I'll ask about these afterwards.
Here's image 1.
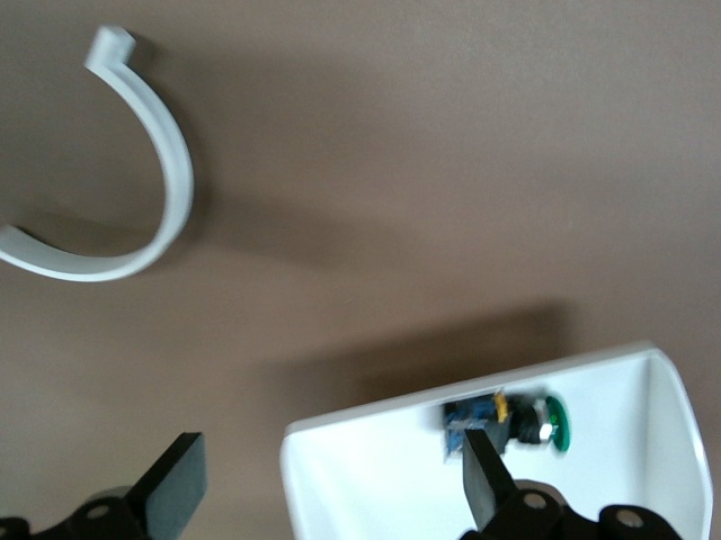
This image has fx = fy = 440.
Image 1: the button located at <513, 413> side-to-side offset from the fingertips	4.4 inches to the right
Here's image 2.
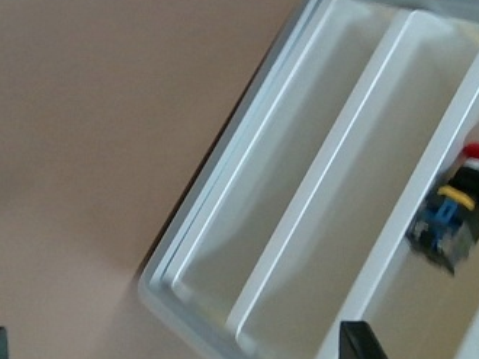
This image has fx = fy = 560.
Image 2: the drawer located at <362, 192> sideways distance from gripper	4.4 inches to the right
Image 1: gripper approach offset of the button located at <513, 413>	5.0 inches
